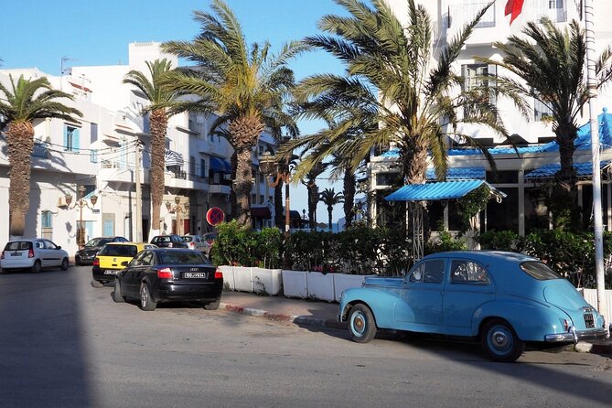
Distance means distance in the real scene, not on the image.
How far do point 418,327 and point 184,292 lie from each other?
21.6 ft

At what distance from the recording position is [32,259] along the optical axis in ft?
99.5

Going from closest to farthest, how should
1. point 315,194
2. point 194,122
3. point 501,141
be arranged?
point 501,141 < point 315,194 < point 194,122

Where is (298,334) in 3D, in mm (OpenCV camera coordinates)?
(-140, 2489, 12820)

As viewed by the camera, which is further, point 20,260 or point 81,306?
point 20,260

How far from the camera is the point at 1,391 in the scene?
299 inches

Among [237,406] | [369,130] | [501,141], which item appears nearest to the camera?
[237,406]

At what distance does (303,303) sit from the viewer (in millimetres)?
16875

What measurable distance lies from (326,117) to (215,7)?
689 centimetres

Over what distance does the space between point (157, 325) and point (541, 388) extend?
8.19 m

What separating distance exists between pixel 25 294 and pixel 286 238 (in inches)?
327

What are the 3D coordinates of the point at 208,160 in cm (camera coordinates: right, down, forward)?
(-938, -416, 6431)

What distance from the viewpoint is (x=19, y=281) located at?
2561cm

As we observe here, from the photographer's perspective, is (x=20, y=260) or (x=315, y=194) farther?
(x=315, y=194)

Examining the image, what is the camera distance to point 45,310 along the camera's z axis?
628 inches

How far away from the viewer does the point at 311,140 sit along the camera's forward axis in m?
17.7

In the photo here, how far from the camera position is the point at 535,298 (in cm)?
945

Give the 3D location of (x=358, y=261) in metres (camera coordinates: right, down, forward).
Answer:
(1.29, 1.42, 16.64)

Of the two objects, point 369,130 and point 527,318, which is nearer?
point 527,318

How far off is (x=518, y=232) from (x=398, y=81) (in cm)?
1054

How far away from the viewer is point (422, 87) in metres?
19.5

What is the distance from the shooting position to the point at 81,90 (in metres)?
47.9

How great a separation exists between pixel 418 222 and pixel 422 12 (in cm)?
548
